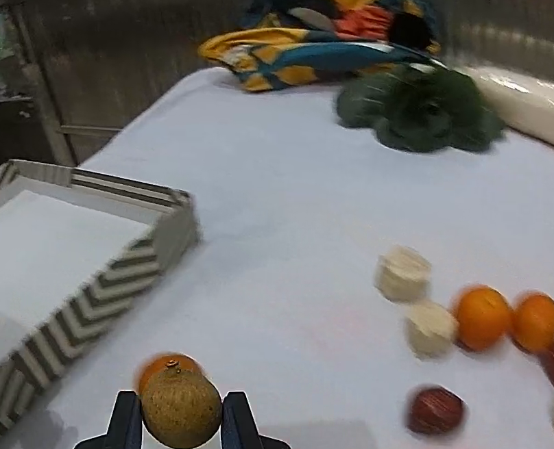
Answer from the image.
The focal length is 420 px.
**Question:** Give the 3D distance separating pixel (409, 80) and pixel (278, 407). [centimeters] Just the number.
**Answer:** 29.4

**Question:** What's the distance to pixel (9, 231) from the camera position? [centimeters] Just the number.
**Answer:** 30.8

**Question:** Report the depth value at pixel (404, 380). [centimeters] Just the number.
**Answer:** 18.9

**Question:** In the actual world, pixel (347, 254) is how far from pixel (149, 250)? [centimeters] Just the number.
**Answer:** 12.1

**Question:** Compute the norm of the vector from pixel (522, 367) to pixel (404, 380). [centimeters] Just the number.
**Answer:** 7.2

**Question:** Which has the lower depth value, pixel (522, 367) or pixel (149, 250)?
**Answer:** pixel (522, 367)

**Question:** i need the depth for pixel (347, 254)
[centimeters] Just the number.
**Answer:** 26.4

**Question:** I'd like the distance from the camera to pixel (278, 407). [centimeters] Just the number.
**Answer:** 18.0

